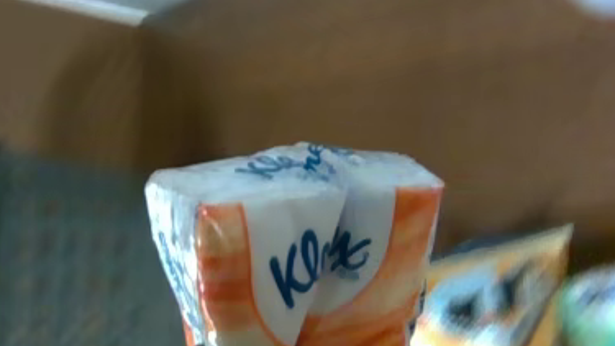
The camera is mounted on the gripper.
Compare the depth of the spot at (13, 115) and the spot at (587, 174); which is closer to the camera?
[A] the spot at (587, 174)
[B] the spot at (13, 115)
A
Give me the depth of the spot at (332, 182).
[A] 3.1 cm
[B] 9.1 cm
[C] 5.3 cm
B
How much farther away does the spot at (41, 79) sit than the spot at (192, 309)?
[A] 40.4 cm
[B] 130.5 cm
[C] 72.6 cm
[D] 22.5 cm
C
Estimate the real-world distance between the spot at (587, 174) and the spot at (13, 115).
[A] 38.7 cm
[B] 78.4 cm
B
Please tell me the depth of the spot at (328, 243) as seen from the camera.
[A] 8.7 cm
[B] 17.5 cm
[C] 35.0 cm
A
So how far away from us is the spot at (574, 30) in this picture?
[A] 31.9 cm
[B] 15.6 cm
[C] 7.6 cm
[D] 65.0 cm
A
Distance between the spot at (41, 79) and the spot at (328, 243) please
[A] 131.1 cm
[B] 85.7 cm
B
What's the as-the-crow-flies distance from the spot at (332, 182) to the spot at (574, 30)?
[A] 47.1 cm
[B] 28.2 cm
B
